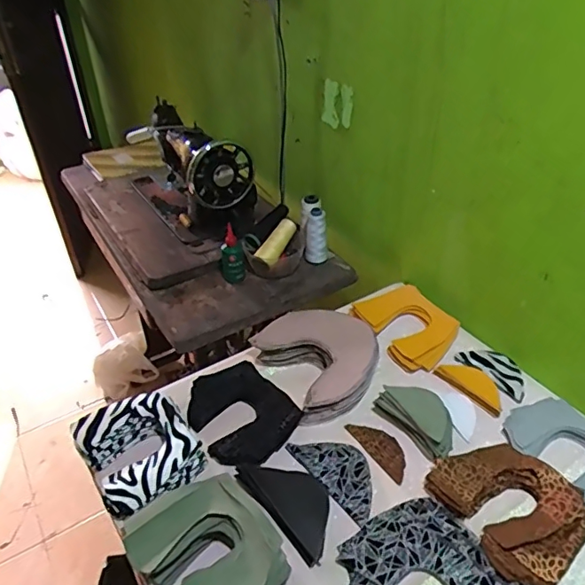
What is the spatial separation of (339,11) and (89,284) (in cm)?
177.1

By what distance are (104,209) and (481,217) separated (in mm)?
832

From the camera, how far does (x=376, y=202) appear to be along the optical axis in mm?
951

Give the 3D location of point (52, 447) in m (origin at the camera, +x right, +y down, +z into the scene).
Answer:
(-0.732, 0.472, 1.590)

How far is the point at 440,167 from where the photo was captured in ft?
2.621

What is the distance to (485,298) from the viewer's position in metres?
0.836

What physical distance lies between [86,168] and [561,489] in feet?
4.440

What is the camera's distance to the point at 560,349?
2.411ft

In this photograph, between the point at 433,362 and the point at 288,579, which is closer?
the point at 288,579

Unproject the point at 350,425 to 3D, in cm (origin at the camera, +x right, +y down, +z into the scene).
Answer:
(8.2, 18.8, 73.5)

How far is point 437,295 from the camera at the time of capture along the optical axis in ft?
3.020

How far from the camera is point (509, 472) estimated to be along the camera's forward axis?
2.115ft

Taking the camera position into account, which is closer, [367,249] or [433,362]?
[433,362]

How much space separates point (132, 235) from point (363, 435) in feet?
2.246

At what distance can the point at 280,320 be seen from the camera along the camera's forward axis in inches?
32.19

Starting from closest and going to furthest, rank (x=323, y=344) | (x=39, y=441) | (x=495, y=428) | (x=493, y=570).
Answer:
(x=493, y=570) → (x=495, y=428) → (x=323, y=344) → (x=39, y=441)

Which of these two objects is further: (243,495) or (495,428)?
(495,428)

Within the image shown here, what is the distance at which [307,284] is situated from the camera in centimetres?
101.3

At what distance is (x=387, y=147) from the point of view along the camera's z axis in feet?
2.924

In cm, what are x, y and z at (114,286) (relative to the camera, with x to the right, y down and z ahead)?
(-77.9, -2.5, 228.0)

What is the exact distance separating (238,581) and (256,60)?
1.060 meters

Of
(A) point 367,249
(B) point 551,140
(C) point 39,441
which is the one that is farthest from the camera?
(C) point 39,441

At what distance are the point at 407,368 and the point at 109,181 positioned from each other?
0.912 metres
